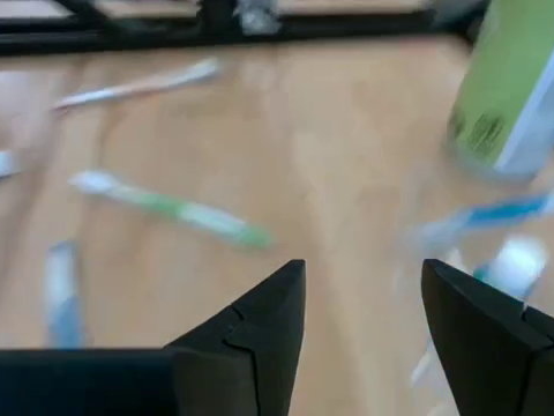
Suppose the green canister moved straight down the image without any sideways drift. Would it end up in the left half of the frame?
A) yes
B) no
B
Coming at the green canister from the side opposite the gripper: is that from the right or left in the image?
A) left
B) right
B
